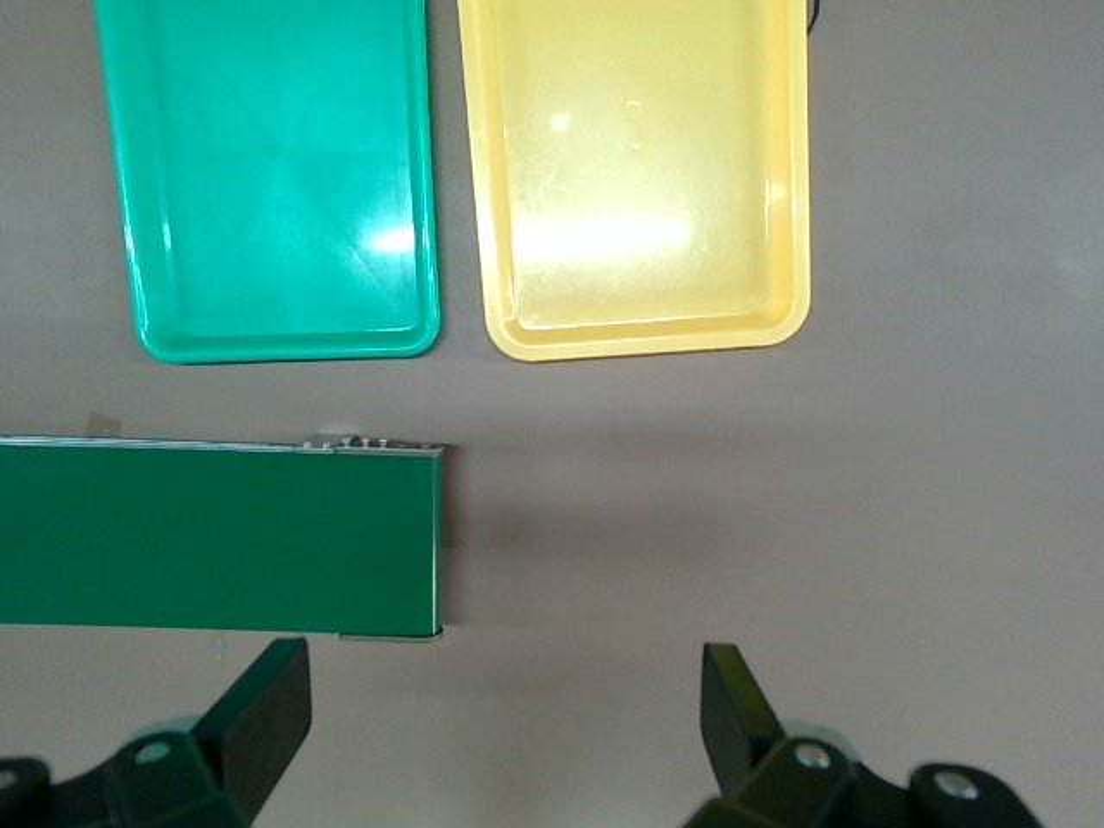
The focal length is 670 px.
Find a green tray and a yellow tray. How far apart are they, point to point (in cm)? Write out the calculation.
Green tray: at (269, 119), depth ≈ 54.5 cm
Yellow tray: at (642, 133), depth ≈ 54.5 cm
Gap in the image plane ≈ 30.6 cm
Depth gap = 54.5 − 54.5 = 0.0 cm
Total distance = √(gap in the image plane² + depth gap²) = √(30.6² + 0.0²) = 30.6 cm
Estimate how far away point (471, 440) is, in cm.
58.3
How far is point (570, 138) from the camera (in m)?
0.55
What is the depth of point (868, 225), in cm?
55.6
